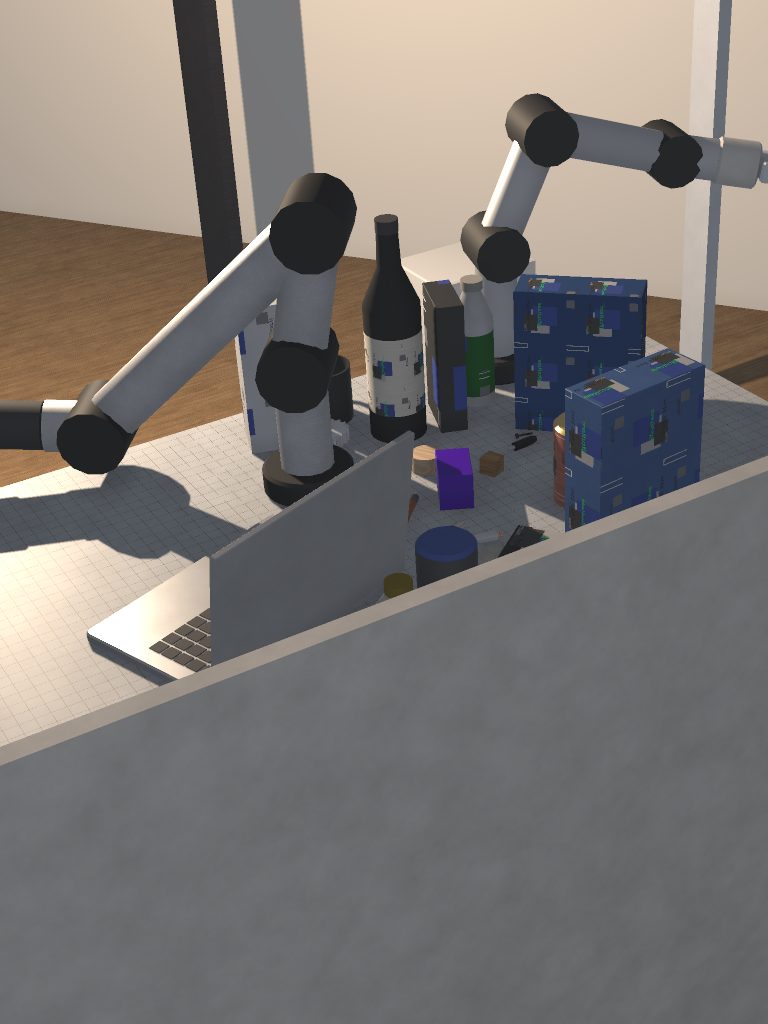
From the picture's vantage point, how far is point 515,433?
2.093 metres

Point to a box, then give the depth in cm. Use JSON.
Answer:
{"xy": [445, 355], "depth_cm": 204.7}

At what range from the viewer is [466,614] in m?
1.264

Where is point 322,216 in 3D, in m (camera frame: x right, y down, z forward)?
(-0.069, -0.331, 1.760)

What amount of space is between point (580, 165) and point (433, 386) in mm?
2548

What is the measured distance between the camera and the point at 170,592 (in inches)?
70.60

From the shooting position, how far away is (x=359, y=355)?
435.3 centimetres

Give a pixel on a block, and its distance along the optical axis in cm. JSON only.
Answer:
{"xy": [454, 479], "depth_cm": 191.2}

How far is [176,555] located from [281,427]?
20.6cm

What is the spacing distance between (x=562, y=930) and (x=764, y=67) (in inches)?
123.74

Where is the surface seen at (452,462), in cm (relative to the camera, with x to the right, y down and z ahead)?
(8.5, -6.1, 193.9)

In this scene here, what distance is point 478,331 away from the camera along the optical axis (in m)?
2.106

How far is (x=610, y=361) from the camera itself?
201.6 cm

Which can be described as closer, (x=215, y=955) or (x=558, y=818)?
(x=215, y=955)

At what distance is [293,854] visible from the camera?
4.204 ft

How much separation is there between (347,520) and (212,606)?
0.650 ft

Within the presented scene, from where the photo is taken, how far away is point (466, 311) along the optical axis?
210.0cm

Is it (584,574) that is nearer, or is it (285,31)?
(584,574)

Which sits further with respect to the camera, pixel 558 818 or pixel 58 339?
pixel 58 339
